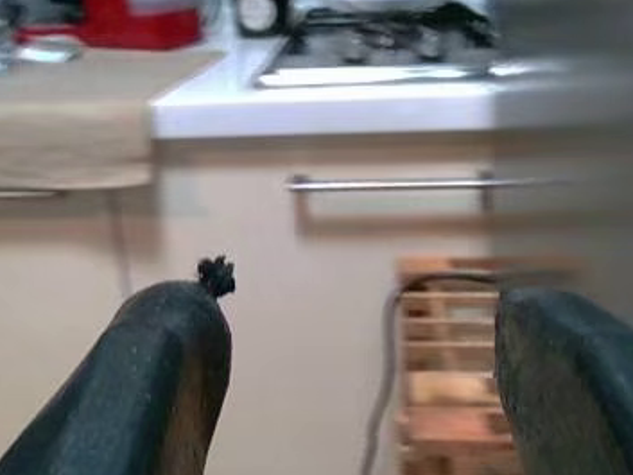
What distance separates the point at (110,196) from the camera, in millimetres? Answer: Around 707 mm.
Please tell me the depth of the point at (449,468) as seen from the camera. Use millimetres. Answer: That's 450 mm.
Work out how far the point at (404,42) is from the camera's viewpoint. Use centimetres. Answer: Maybe 76.7 cm.
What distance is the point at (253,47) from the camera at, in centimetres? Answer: Roughly 95.8 cm.
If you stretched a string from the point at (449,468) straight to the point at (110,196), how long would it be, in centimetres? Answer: My estimate is 42.3 cm.
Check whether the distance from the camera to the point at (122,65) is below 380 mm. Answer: No
